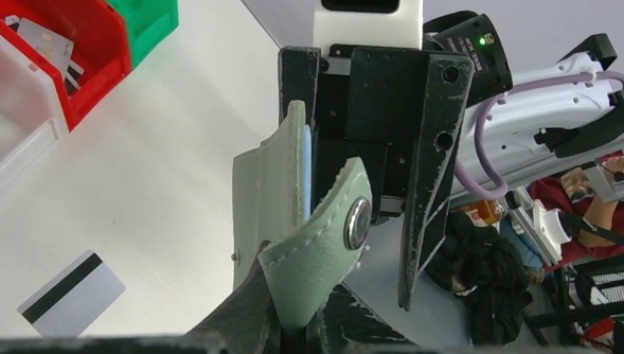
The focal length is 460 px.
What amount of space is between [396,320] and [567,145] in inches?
16.16

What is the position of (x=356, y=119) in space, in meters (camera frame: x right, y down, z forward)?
(0.024, -0.031, 0.246)

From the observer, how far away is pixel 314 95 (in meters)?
0.234

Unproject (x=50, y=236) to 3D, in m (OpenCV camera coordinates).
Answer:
(-0.245, 0.056, 0.420)

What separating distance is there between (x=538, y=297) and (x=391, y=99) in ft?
14.321

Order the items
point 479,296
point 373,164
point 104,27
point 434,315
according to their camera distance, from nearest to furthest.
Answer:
point 373,164
point 104,27
point 434,315
point 479,296

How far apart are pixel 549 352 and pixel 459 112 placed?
201mm

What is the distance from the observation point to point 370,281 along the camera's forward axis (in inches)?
29.94

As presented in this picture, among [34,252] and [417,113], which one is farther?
[34,252]

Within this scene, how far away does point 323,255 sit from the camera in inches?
3.46

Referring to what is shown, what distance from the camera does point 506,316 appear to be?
968 mm

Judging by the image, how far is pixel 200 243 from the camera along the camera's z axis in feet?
1.780

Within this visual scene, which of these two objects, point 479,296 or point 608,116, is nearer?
point 608,116

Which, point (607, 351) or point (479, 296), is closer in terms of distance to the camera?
point (479, 296)

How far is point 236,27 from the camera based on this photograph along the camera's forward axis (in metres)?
0.761

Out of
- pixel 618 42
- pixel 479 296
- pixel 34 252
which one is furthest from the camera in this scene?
pixel 479 296

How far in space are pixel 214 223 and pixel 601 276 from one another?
4483mm

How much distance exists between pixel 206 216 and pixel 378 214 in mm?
344

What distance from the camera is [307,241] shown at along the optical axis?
0.281 feet

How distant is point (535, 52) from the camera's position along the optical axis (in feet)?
2.549

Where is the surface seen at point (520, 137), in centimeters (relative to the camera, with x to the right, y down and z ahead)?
(23.1, -4.4, 51.1)

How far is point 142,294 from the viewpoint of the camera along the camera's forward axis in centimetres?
46.5

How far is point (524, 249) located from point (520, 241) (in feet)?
0.123
